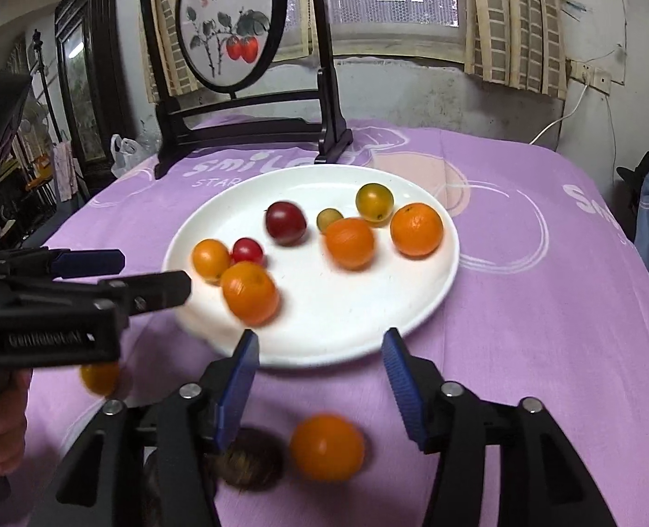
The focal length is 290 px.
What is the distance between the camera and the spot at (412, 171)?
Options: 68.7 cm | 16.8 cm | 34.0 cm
34.0 cm
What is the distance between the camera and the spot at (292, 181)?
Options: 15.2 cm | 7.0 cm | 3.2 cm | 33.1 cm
33.1 cm
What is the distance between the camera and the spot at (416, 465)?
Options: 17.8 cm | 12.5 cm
12.5 cm
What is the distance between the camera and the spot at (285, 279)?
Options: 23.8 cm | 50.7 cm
23.8 cm
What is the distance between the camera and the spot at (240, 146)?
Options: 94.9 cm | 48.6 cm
48.6 cm
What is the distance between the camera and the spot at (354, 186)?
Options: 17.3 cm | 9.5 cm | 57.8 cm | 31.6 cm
31.6 cm
